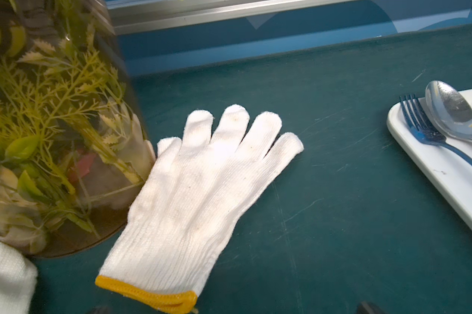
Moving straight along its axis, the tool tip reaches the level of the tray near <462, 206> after 91 mm.
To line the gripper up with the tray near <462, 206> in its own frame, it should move 171 mm right and 28 mm down.
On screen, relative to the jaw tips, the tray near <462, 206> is higher.
